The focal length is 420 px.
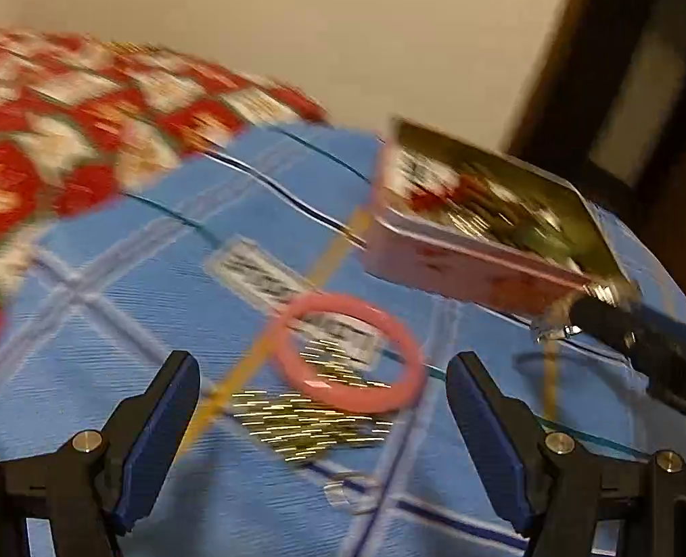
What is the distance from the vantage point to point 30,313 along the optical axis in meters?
0.148

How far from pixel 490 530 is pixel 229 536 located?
11.0 centimetres

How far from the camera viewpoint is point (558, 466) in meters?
0.068

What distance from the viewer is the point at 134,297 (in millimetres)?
172

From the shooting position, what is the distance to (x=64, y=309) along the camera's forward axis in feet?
0.501

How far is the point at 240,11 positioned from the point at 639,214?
3.094 meters

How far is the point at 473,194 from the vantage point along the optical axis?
328 millimetres

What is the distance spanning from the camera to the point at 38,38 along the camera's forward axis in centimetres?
50.1

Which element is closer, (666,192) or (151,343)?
(151,343)

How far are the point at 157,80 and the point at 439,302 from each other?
1.225 ft

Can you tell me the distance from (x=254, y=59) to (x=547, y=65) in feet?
3.310

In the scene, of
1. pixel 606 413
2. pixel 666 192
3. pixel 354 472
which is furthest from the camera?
pixel 666 192

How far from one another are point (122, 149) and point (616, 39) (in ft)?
10.331

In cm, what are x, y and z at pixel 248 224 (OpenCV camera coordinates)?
(-5.6, -3.2, 24.3)

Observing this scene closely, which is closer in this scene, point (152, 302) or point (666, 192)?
point (152, 302)

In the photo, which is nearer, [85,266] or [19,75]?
[85,266]

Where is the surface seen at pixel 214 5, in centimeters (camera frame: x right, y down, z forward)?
(-44.8, -96.3, 119.0)

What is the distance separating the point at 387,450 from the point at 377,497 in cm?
2.4

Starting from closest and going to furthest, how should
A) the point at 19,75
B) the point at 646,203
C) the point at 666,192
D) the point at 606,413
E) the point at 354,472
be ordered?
the point at 354,472
the point at 606,413
the point at 19,75
the point at 666,192
the point at 646,203

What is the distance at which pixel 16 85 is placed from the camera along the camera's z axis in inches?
12.46

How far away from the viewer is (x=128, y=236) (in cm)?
19.2

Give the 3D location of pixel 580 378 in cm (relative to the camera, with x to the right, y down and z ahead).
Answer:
(15.7, 6.9, 23.8)

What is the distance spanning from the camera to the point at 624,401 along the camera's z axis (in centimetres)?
23.0
